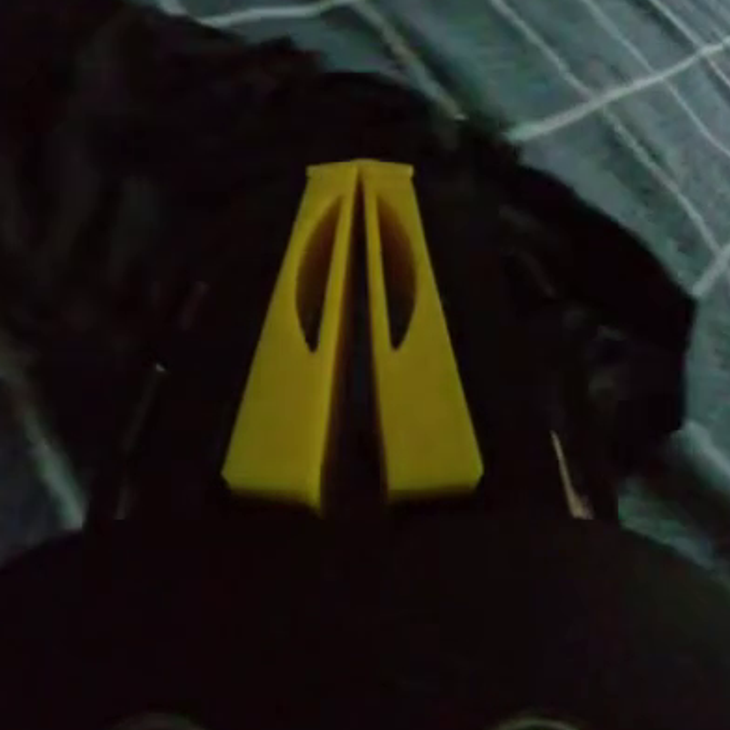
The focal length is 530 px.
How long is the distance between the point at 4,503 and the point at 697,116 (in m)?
0.667

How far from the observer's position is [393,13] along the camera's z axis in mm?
371

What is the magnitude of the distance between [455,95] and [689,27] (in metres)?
0.520

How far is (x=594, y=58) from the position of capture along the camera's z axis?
434 mm

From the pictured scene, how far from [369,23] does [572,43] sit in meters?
0.229

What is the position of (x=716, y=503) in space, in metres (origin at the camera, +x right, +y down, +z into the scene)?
(0.228, 0.111, 0.315)

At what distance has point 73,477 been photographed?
0.220m

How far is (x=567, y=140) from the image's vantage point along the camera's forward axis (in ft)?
1.233

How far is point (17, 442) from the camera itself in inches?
8.46

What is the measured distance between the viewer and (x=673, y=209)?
15.46 inches

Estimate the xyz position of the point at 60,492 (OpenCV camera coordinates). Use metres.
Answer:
(-0.132, 0.065, 0.217)

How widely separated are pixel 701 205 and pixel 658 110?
0.117 metres

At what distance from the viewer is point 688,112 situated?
1.500 feet

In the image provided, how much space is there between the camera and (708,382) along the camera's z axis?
35.0cm

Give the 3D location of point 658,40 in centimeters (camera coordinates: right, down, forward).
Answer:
(37.4, -37.5, 50.0)

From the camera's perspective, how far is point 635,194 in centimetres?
38.2
